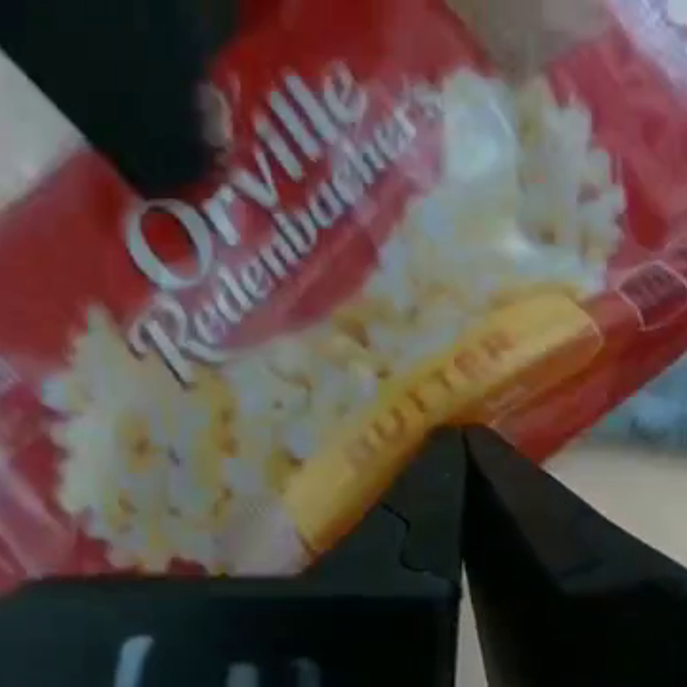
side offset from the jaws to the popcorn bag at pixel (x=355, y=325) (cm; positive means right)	-1.8
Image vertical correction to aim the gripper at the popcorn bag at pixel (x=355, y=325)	up
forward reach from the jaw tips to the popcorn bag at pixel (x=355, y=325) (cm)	0.5
